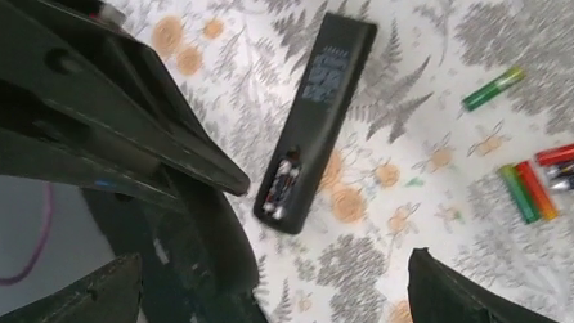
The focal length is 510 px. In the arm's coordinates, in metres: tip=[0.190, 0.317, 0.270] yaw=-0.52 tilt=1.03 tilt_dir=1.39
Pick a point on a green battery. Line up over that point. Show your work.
Green battery: at (515, 73)
Where the gripper would land: (446, 245)
Offset right in the picture ≈ 0.051 m
Offset up in the picture ≈ 0.119 m
Picture right, in the arm's axes = (cos(yaw), sin(yaw)) = (cos(-0.52), sin(-0.52)) = (0.868, -0.497)
Picture up, in the arm's axes = (-sin(yaw), cos(yaw)) = (0.497, 0.868)
Move = offset right · picture right + offset up · picture up = 0.051 · (0.868, -0.497) + 0.119 · (0.497, 0.868) = (0.103, 0.078) m
Goal = tip + move = (0.190, 0.317) + (0.103, 0.078) = (0.293, 0.395) m
Length of the move = √(0.103² + 0.078²) = 0.129 m
Lined up before the move (within 0.02 m)? 0.129 ≥ 0.02, so no
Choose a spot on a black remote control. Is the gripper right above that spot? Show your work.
Black remote control: at (344, 41)
Where the gripper would land: (446, 245)
Offset right in the picture ≈ -0.070 m
Offset up in the picture ≈ 0.160 m
Picture right, in the arm's axes = (cos(yaw), sin(yaw)) = (cos(-0.52), sin(-0.52)) = (0.868, -0.497)
Picture up, in the arm's axes = (-sin(yaw), cos(yaw)) = (0.497, 0.868)
Move = offset right · picture right + offset up · picture up = -0.070 · (0.868, -0.497) + 0.160 · (0.497, 0.868) = (0.019, 0.174) m
Goal = tip + move = (0.190, 0.317) + (0.019, 0.174) = (0.209, 0.491) m
Length of the move = √(0.019² + 0.174²) = 0.175 m
Lined up (within 0.02 m)? 0.175 ≥ 0.02, so no
